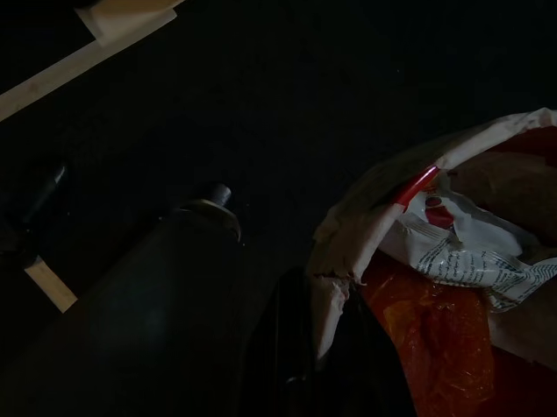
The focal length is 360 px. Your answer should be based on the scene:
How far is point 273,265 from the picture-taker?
697 mm

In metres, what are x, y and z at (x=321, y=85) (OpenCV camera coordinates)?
(0.082, -0.235, 0.675)

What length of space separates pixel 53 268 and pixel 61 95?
0.993 ft

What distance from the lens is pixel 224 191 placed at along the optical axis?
0.662m

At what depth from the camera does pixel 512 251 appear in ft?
0.483

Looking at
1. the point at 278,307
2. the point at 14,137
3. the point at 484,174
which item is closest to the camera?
the point at 278,307

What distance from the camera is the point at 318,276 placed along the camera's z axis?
80 millimetres

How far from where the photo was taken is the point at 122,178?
0.637 metres

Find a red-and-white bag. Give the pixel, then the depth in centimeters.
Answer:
[435,288], 14.8 centimeters

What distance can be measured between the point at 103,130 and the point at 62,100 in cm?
7.9

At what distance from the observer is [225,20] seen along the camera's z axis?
631mm

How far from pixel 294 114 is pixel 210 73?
0.170 meters

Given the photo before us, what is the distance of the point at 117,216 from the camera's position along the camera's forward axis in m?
0.644

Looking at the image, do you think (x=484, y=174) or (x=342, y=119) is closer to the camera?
(x=484, y=174)

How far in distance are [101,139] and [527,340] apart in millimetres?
651

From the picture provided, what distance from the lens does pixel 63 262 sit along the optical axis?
0.634 metres

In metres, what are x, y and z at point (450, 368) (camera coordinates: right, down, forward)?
(0.073, 0.068, 0.152)

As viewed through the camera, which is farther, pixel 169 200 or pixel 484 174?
pixel 169 200
